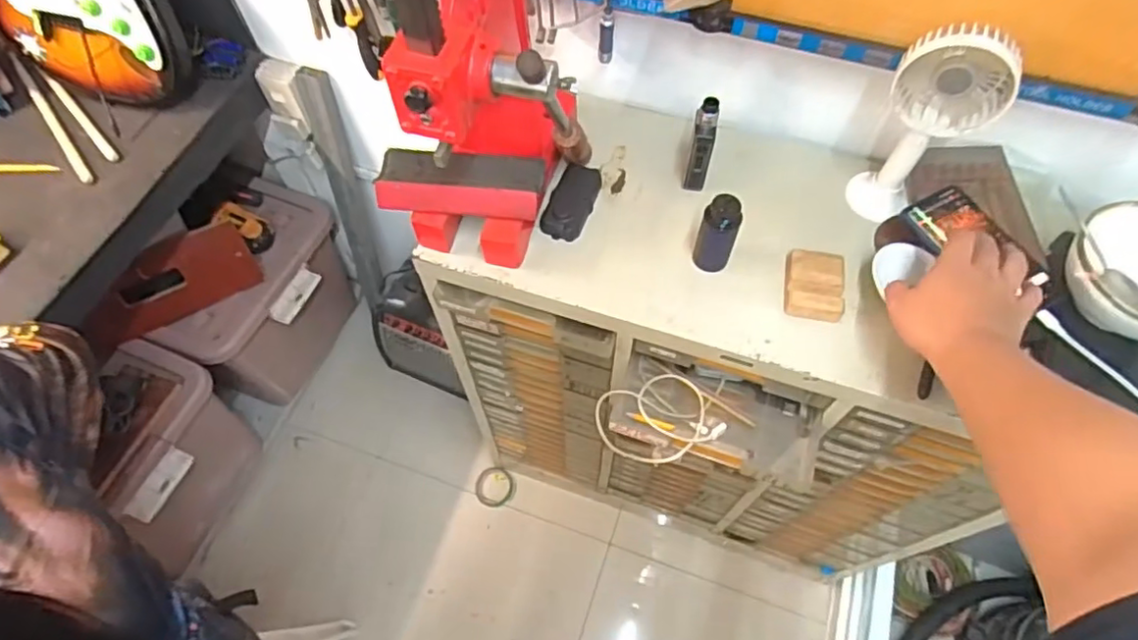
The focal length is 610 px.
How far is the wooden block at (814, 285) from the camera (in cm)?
69.7
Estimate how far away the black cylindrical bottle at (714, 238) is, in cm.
68.5
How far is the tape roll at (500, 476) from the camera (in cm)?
148.3
